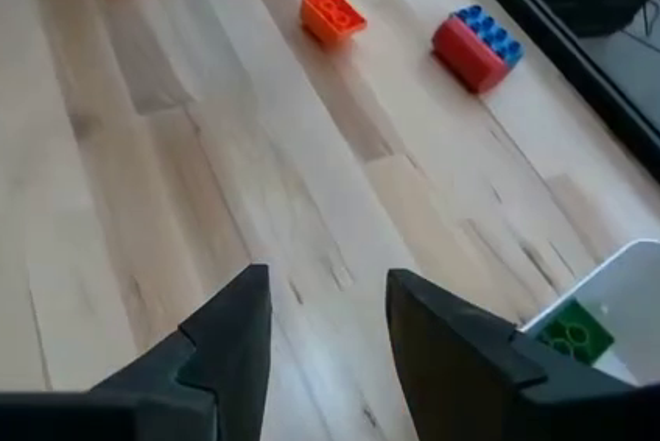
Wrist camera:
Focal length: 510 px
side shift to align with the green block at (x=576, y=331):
right by 15 cm
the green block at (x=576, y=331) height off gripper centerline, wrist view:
down by 11 cm
